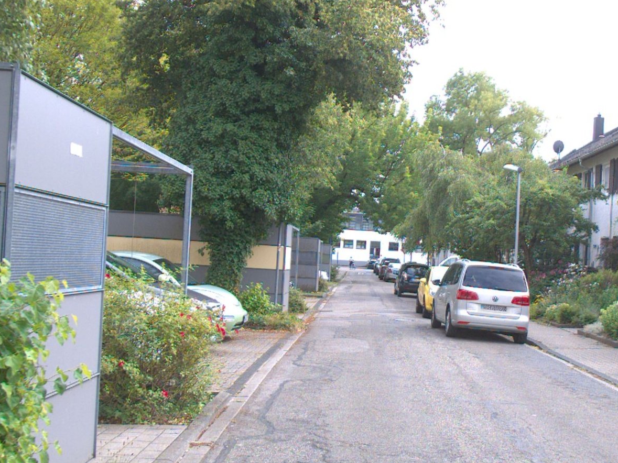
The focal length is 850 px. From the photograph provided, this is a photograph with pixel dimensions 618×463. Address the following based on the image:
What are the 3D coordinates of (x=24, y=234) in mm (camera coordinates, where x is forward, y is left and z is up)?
(4428, 1433, -18)

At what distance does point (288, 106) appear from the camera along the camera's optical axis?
1802 cm

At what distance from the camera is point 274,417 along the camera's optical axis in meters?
8.30

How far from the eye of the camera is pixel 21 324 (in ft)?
10.9

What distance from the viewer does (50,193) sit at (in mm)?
4724

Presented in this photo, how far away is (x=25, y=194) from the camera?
14.3 ft

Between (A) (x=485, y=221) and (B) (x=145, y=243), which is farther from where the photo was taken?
(A) (x=485, y=221)

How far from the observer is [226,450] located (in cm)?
683

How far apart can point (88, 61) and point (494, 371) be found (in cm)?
1515

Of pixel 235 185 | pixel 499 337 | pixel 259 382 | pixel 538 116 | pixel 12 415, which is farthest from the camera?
pixel 538 116

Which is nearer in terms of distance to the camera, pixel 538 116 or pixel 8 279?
pixel 8 279

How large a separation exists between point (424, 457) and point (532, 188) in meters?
22.8

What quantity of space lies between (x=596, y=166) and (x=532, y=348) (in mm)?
18308

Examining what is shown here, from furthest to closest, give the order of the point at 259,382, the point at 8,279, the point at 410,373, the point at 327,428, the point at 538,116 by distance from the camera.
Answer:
the point at 538,116, the point at 410,373, the point at 259,382, the point at 327,428, the point at 8,279

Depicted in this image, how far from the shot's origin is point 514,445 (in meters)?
7.06

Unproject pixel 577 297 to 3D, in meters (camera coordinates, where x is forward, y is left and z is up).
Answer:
(23.01, -7.48, -1.76)

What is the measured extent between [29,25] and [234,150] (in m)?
11.7

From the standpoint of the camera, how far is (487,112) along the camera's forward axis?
76.9 meters

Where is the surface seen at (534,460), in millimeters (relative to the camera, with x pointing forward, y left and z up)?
(6623, -1803, -1749)

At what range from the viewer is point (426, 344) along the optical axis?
16004mm

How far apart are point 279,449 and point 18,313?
3.93 metres

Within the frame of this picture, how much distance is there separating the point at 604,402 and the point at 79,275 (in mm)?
6912

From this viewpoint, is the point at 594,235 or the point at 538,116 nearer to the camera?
the point at 594,235
